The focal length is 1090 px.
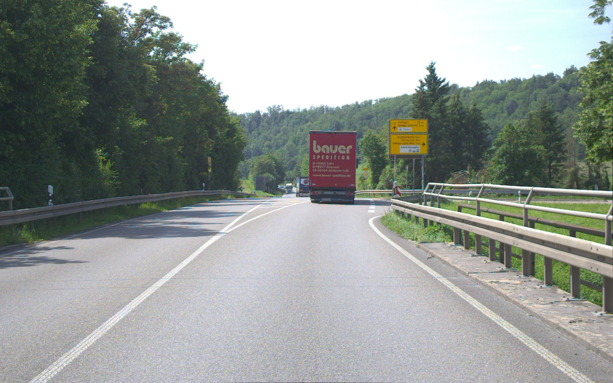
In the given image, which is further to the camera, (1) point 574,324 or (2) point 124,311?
(2) point 124,311

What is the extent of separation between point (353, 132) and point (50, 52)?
95.9ft

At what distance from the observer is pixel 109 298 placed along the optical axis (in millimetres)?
13390

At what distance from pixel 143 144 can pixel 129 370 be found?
155ft

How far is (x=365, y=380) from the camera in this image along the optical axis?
321 inches

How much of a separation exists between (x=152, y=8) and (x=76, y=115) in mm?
28199

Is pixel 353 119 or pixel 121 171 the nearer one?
pixel 121 171

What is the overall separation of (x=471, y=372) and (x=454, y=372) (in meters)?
0.13

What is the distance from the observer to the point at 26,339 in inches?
396

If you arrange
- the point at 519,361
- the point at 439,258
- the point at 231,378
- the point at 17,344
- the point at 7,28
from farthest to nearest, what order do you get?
the point at 7,28, the point at 439,258, the point at 17,344, the point at 519,361, the point at 231,378

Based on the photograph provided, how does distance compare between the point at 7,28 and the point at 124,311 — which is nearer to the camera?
the point at 124,311

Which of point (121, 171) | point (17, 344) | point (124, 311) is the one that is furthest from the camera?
point (121, 171)

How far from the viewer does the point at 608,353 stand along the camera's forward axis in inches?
355

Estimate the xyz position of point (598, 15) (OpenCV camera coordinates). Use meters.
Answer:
(12.22, -7.09, 45.44)

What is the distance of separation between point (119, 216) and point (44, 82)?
622cm

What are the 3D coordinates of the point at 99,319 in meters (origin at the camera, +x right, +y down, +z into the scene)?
(-2.15, 1.38, 11.48)

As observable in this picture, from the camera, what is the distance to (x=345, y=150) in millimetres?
58268

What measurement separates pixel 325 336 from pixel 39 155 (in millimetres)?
26810

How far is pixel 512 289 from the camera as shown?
45.1 ft

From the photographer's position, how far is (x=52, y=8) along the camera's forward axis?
3131 centimetres

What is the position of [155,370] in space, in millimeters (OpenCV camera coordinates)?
(-1154, 1408, 8479)

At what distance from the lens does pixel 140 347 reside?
9720mm

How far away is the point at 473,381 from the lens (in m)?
8.18
